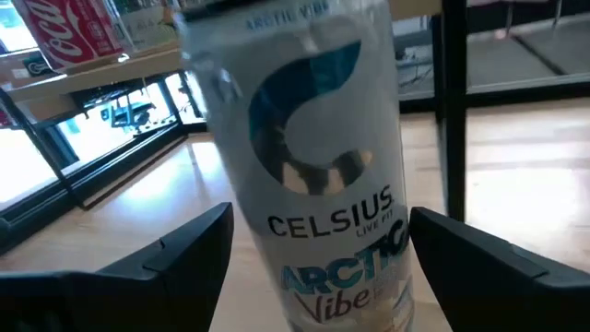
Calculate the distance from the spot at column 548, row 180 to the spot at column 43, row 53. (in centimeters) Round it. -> Around 43 cm, point to point.
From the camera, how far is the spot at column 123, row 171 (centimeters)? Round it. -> The depth is 44 cm.
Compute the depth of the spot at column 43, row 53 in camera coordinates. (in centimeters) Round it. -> The spot at column 43, row 53 sits about 26 cm away.
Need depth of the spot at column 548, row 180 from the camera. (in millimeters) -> 221 mm from the camera.
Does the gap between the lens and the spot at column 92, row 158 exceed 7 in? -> Yes.
